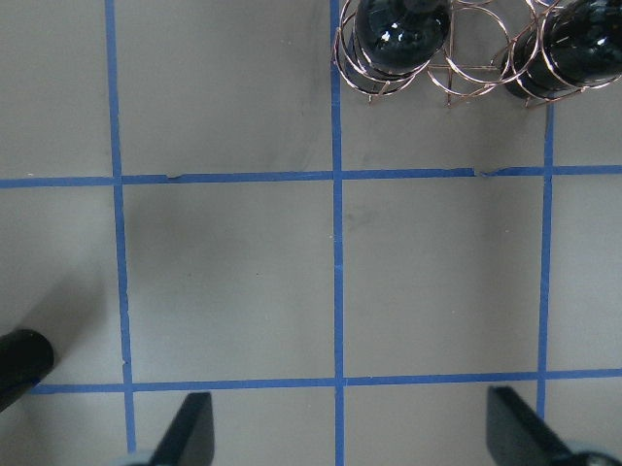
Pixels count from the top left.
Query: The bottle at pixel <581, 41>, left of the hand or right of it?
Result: right
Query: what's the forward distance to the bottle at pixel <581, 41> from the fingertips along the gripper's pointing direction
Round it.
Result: 0.20 m
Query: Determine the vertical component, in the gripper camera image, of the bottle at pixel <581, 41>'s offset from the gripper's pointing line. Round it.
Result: up: 0.19 m
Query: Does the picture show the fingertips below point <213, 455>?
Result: no
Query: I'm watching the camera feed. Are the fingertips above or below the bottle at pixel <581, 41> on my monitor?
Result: below
